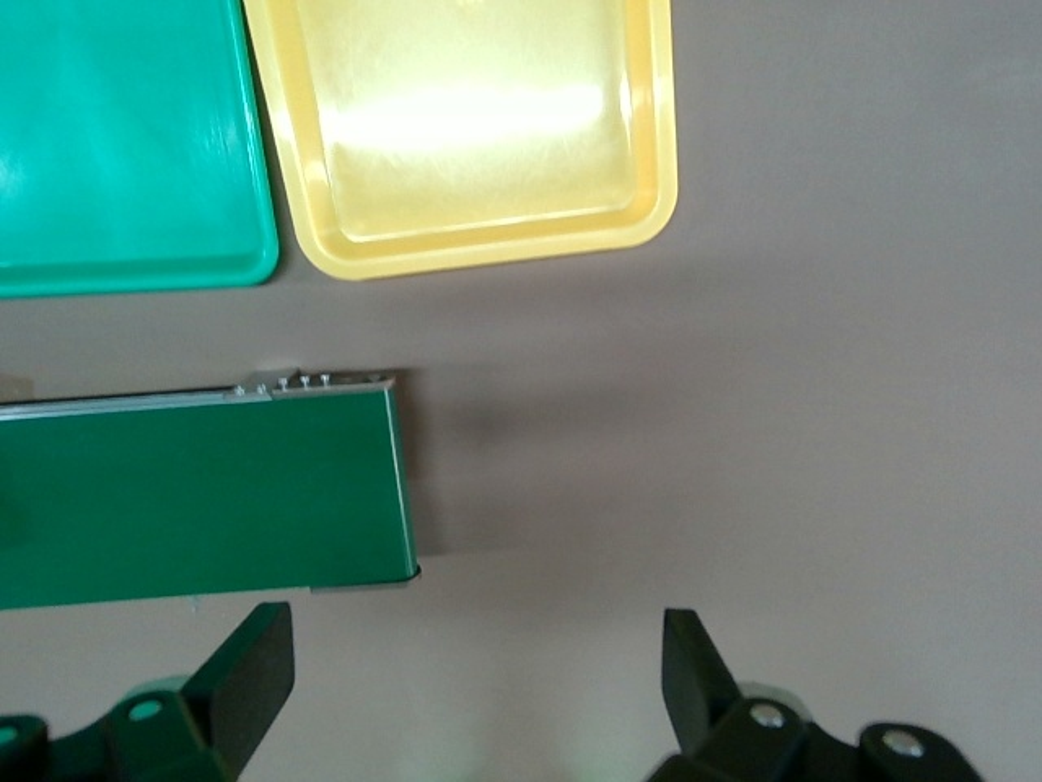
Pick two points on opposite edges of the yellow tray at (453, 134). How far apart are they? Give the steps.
True size ≈ 26.8 cm
Edges: (275, 139), (674, 139)
Apparent size = 674 - 275 = 399 px
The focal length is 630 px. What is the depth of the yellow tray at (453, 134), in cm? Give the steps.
Depth = focal length × true size / apparent size = 630 × 26.8 / 399 = 42.3 cm
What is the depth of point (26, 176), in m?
0.440
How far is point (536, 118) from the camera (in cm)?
43.9
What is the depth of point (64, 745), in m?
0.104
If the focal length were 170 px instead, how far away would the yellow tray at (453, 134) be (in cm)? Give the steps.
Depth = focal length × true size / apparent size = 170 × 26.8 / 399 = 11.4 cm
